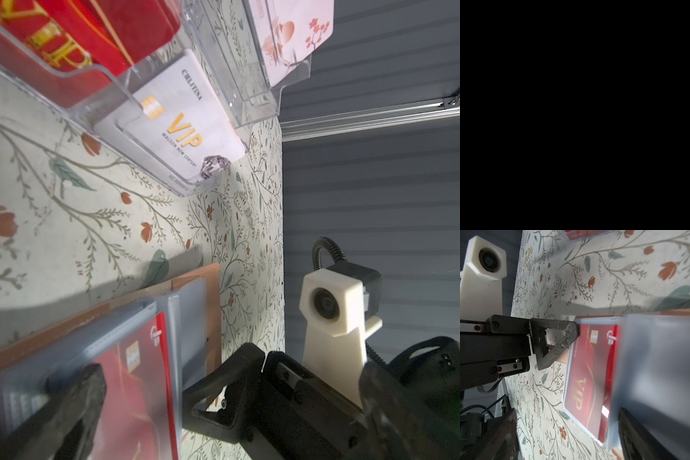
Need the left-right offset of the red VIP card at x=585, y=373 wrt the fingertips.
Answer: right: 1.8 centimeters
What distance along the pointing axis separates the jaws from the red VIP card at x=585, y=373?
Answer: approximately 3.2 centimeters
